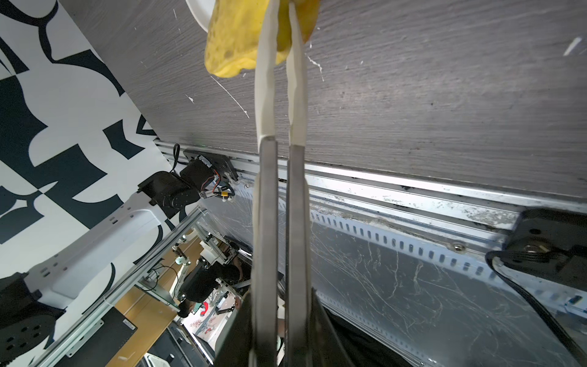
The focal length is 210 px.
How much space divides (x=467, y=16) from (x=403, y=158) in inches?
4.18

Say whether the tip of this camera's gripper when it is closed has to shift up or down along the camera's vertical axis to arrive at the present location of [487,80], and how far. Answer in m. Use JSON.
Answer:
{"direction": "up", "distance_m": 0.115}

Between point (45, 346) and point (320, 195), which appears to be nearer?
point (320, 195)

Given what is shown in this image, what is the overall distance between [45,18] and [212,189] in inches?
21.19

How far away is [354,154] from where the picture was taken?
0.236m

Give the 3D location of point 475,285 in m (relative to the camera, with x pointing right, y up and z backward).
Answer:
(0.233, -0.111, -0.244)

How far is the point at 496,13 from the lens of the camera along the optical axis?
0.116 m

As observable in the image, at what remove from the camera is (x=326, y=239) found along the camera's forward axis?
1.282ft

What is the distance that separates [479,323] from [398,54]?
1.154 feet

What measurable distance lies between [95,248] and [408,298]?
1.727 ft

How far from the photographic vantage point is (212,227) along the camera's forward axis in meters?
0.985

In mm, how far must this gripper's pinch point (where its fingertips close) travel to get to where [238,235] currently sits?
710

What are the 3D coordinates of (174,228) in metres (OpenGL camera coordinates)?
(-0.410, -0.155, -0.788)

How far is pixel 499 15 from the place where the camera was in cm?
11.6

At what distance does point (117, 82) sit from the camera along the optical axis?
0.535 metres

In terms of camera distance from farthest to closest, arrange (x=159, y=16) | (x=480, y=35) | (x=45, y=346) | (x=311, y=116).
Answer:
(x=45, y=346) → (x=159, y=16) → (x=311, y=116) → (x=480, y=35)

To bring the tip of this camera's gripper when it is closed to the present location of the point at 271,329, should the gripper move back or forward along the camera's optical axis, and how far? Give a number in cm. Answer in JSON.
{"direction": "back", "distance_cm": 2.6}

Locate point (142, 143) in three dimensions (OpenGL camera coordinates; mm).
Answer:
(-447, 127, -663)

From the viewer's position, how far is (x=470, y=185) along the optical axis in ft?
0.596

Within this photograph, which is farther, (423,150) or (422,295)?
(422,295)

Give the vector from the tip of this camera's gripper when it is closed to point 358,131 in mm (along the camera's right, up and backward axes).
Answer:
(81, 103, -119)

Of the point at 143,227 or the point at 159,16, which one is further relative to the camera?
the point at 143,227

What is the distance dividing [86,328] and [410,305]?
0.886 m

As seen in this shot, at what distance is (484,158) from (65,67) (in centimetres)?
82.6

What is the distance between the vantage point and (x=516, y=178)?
158 mm

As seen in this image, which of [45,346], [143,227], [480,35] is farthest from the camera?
[45,346]

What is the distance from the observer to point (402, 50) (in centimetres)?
15.1
